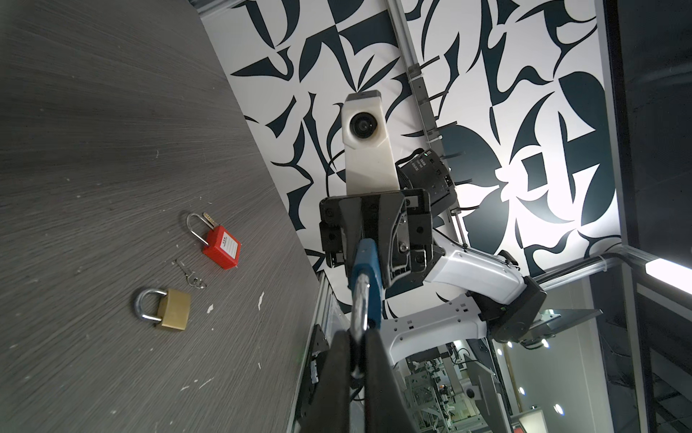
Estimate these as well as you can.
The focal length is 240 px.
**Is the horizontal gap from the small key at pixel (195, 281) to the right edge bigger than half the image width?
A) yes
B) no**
A)

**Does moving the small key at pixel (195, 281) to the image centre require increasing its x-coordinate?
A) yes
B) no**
A)

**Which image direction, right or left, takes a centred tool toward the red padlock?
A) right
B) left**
B)

